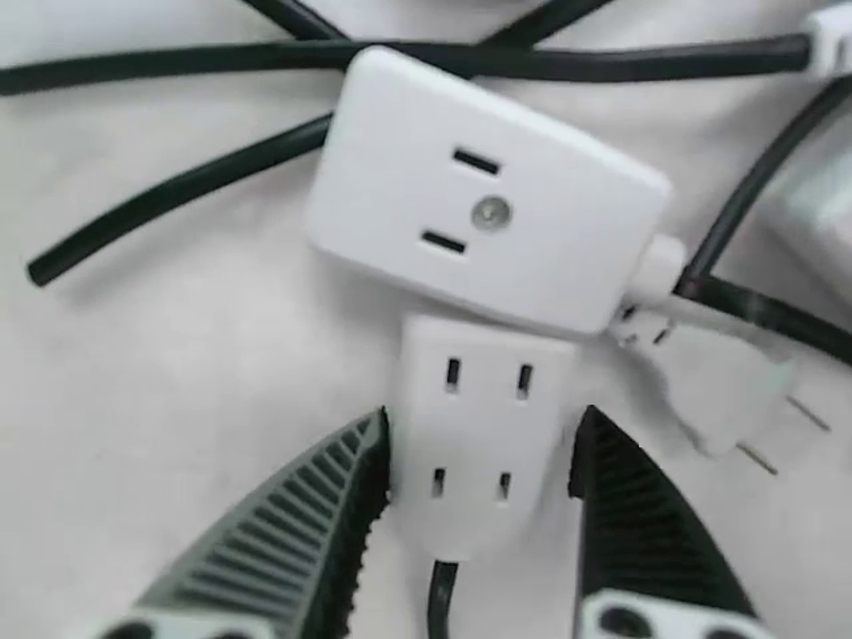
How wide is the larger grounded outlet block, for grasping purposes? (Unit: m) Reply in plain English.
Best guess: 0.029 m.
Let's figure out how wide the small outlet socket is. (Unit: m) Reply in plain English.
Somewhere near 0.029 m.
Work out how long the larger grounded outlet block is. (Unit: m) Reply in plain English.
0.057 m or so.
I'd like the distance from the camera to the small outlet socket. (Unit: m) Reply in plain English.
Its depth is about 0.102 m.
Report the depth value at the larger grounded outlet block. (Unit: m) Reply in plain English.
Its depth is about 0.088 m.
